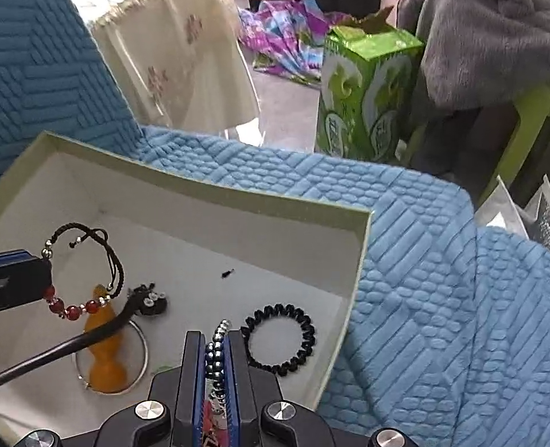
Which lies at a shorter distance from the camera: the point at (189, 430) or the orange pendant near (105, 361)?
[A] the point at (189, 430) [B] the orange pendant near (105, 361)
[A]

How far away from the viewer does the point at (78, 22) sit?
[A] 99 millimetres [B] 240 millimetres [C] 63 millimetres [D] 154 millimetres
[B]

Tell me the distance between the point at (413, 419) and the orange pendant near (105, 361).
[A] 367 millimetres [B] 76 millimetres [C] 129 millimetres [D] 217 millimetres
[D]

